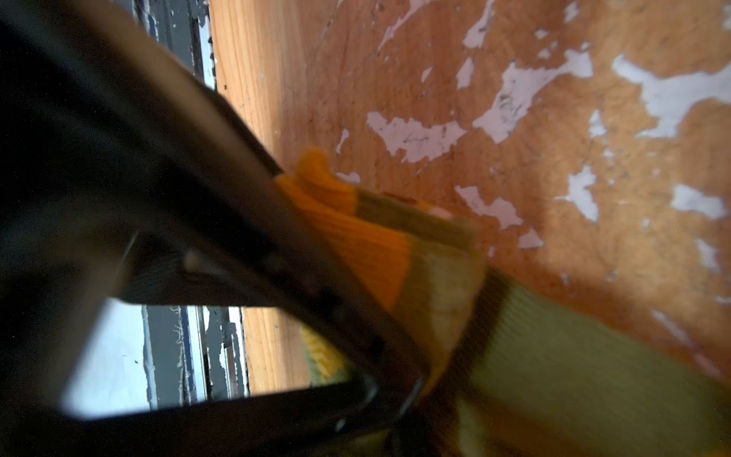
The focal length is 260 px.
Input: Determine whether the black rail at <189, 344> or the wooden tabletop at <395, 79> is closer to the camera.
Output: The wooden tabletop.
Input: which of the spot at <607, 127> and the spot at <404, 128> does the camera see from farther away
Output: The spot at <404, 128>.
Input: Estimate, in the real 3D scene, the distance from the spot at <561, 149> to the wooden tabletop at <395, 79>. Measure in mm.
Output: Around 60 millimetres.
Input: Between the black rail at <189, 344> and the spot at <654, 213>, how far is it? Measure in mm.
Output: Around 249 millimetres.
